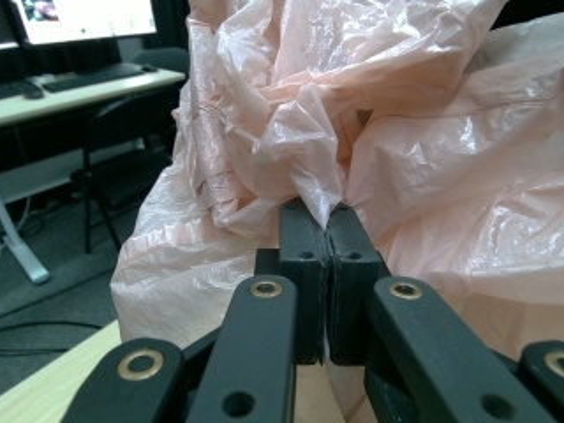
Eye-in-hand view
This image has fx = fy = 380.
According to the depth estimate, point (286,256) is 8 centimetres from the camera.
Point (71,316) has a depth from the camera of 152 centimetres.
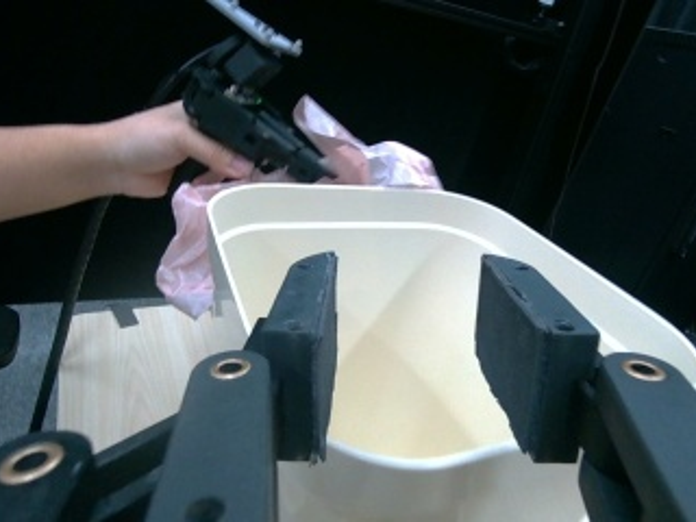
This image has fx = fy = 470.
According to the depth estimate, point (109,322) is 57 centimetres from the camera.
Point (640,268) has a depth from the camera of 161 centimetres.
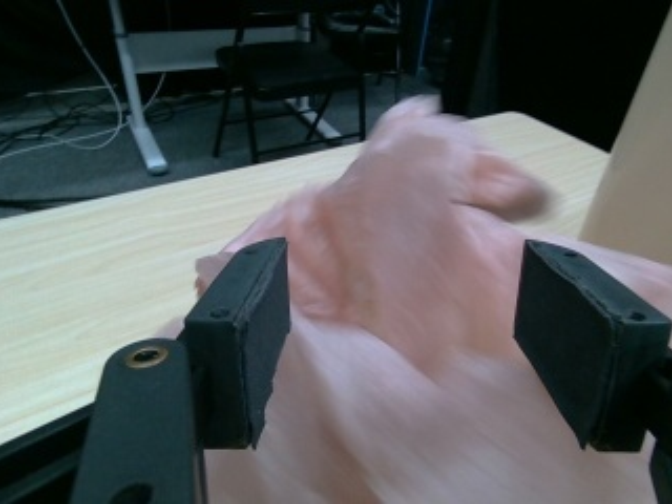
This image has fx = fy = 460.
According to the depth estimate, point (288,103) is 219 centimetres from the camera.
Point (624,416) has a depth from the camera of 7 centimetres.
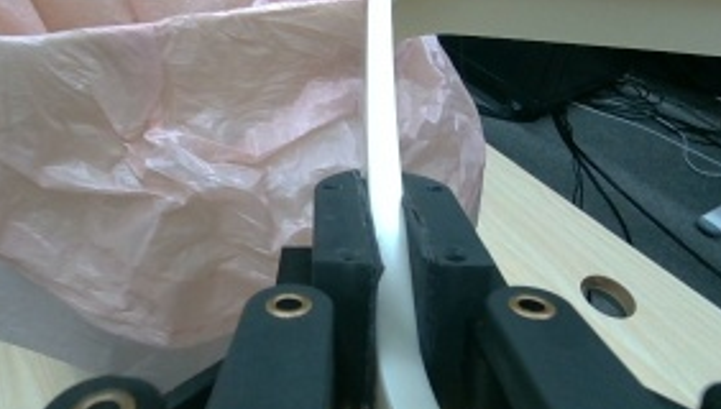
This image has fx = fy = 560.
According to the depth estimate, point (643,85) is 230 centimetres from the camera.
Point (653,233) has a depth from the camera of 165 centimetres.
